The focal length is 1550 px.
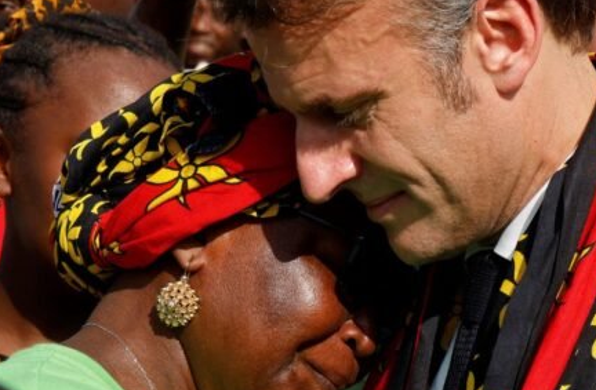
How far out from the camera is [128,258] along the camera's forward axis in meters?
2.56

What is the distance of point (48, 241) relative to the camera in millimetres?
3390

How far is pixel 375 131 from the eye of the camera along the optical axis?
2.32 m

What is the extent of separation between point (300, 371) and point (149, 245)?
0.34 m

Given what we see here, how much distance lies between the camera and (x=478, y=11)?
89.4 inches

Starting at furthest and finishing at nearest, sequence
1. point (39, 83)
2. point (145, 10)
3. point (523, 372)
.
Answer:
1. point (145, 10)
2. point (39, 83)
3. point (523, 372)

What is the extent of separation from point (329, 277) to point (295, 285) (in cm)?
6

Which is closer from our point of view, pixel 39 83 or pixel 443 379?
pixel 443 379

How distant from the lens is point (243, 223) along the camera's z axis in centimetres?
259

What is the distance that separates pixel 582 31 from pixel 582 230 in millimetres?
349

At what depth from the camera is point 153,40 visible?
3695 mm

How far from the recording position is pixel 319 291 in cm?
259

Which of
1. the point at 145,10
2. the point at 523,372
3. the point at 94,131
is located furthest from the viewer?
the point at 145,10

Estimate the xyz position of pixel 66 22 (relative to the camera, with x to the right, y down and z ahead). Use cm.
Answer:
(-54, -40, 363)

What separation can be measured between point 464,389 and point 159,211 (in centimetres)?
57

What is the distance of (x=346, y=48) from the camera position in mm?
2309

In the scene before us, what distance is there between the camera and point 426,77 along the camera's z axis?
229cm

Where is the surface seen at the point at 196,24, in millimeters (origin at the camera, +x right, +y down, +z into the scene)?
(-354, -596, 5454)

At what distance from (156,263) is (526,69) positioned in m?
0.71

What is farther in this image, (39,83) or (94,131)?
(39,83)

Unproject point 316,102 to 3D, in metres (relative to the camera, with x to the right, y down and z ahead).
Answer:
(0.03, -0.14, 2.35)

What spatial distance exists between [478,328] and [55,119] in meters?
1.43

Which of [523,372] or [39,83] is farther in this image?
[39,83]
